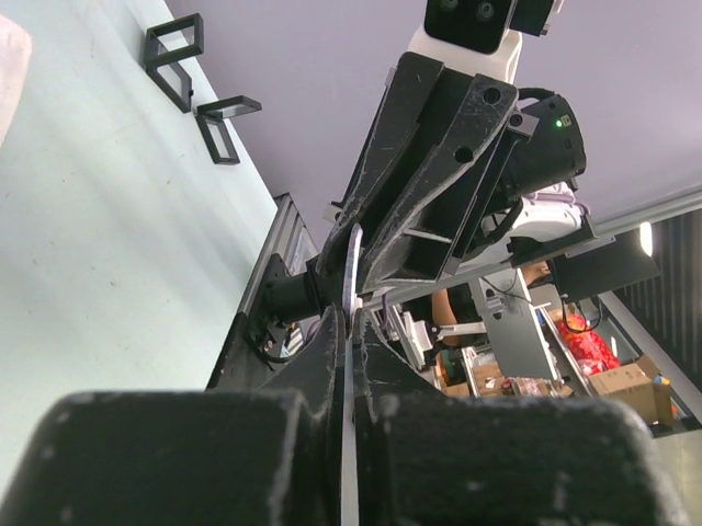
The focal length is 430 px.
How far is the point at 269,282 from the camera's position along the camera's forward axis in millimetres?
595

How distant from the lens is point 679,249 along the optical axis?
3246 mm

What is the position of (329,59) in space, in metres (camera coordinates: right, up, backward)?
(-0.042, 0.342, -0.705)

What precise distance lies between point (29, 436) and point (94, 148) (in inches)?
9.41

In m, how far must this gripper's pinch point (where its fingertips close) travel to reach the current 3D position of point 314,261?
0.424

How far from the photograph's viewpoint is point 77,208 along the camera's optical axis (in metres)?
0.326

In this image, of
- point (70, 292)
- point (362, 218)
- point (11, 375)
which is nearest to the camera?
point (362, 218)

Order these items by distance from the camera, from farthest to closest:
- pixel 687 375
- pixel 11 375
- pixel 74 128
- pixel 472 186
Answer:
pixel 687 375, pixel 74 128, pixel 11 375, pixel 472 186

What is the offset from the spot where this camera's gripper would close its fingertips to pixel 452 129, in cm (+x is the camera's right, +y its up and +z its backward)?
(4.4, 7.7, -3.7)

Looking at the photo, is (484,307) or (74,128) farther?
(484,307)

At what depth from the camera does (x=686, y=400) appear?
132.84 inches

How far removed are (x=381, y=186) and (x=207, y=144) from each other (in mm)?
471

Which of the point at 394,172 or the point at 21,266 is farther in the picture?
the point at 21,266

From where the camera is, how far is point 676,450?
3222 millimetres

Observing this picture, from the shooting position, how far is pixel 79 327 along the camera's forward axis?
0.294m

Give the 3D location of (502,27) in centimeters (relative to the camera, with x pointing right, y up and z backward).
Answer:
(7.3, 11.7, -20.8)

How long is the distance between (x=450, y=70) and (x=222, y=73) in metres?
0.618

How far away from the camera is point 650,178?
0.777 meters

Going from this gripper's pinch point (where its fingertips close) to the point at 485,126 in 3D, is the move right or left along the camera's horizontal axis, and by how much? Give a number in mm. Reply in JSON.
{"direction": "right", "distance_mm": 59}

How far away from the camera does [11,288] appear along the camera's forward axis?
0.257 m

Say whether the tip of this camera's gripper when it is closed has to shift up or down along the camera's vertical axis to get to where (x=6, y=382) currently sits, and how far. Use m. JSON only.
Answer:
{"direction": "down", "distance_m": 0.047}

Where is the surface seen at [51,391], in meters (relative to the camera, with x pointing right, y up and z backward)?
(-0.186, -0.077, -0.259)

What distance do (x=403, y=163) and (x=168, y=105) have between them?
43.7cm

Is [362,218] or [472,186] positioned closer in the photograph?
[362,218]

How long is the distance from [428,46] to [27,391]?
0.293 m

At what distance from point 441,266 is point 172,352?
27.5 centimetres

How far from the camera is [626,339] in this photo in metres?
3.775
